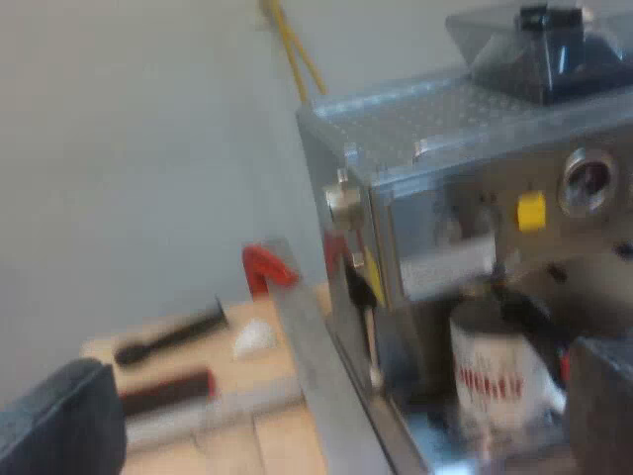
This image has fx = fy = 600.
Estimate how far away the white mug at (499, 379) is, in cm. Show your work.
Real size ≈ 11.2 cm
Opposite edges: (453, 310), (527, 422)
Size in pixels = sqrt((527 - 453)^2 + (422 - 310)^2) = 134 px
Distance from the camera = focal length * real size / size in pixels = 600 * 11.2 / 134 = 50.1 cm
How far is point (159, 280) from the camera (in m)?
1.09
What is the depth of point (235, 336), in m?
0.82
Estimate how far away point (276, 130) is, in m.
1.02
